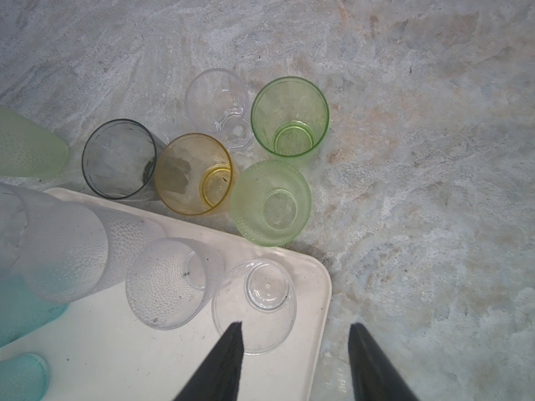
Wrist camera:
### In a 1x2 grid whose cells are indexed by decreasing x, which cell contains the tray seen at [118, 363], column 0 or column 1?
column 1

### If the frosted tumbler seen at [24, 151] slid straight toward the gripper, which way would it move across this image, left or right?
right

